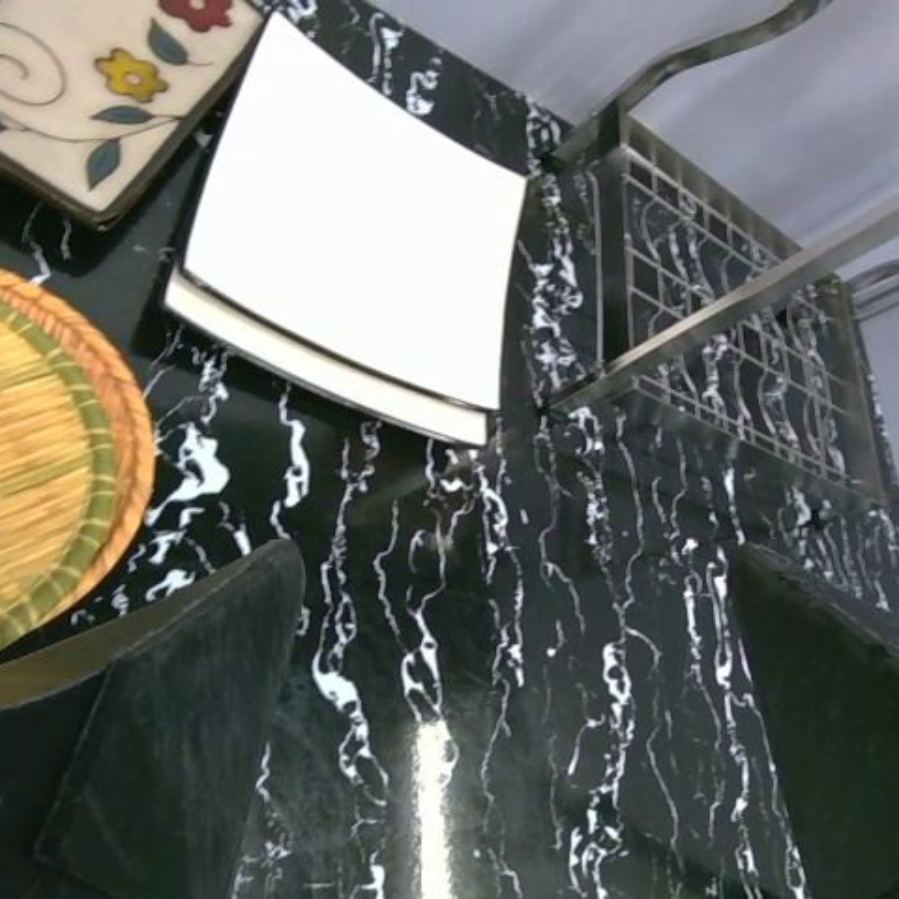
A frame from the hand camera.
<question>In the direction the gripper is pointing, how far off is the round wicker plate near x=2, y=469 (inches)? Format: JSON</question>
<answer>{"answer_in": 4.5}</answer>
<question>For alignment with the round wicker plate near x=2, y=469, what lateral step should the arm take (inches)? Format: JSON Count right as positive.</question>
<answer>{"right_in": -8.9}</answer>
